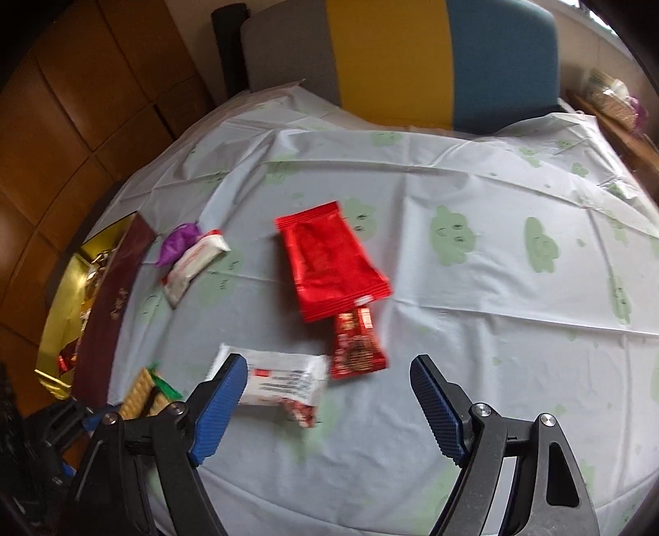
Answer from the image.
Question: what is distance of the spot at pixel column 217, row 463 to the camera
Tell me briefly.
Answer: The z-distance from the camera to the spot at pixel column 217, row 463 is 142 millimeters.

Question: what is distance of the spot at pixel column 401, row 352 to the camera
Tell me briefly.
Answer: The z-distance from the camera to the spot at pixel column 401, row 352 is 164 millimeters.

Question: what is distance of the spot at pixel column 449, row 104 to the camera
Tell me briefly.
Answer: The z-distance from the camera to the spot at pixel column 449, row 104 is 556 millimeters.

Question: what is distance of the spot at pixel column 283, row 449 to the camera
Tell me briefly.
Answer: The z-distance from the camera to the spot at pixel column 283, row 449 is 143 millimeters.

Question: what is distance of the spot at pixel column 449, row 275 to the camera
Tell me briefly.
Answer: The z-distance from the camera to the spot at pixel column 449, row 275 is 185 millimeters.

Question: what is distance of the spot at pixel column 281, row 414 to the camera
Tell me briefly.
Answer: The z-distance from the camera to the spot at pixel column 281, row 414 is 157 millimeters.

